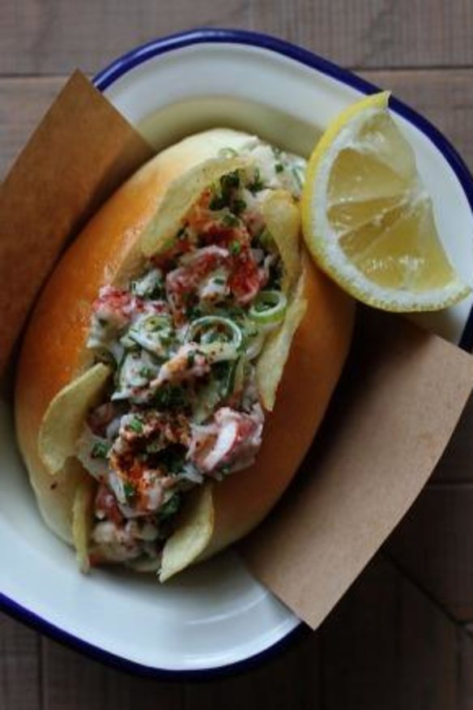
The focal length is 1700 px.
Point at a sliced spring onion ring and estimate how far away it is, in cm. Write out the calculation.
Pixel: (215, 324)
Opposite edges: (189, 325), (242, 334)
Span in the image = √((242 - 189)² + (334 - 325)²) = 54 px
True span ≈ 1.6 cm
Distance = focal length × true span / span in the image = 1700 × 1.6 / 54 = 50.4 cm
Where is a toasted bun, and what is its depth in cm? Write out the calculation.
Pixel: (70, 352)
Opposite edges: (67, 252), (294, 466)
Span in the image = √((294 - 67)² + (466 - 252)²) = 312 px
True span ≈ 9.6 cm
Distance = focal length × true span / span in the image = 1700 × 9.6 / 312 = 52.3 cm
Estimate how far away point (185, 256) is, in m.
0.514
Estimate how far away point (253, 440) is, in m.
0.504
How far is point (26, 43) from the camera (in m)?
0.588
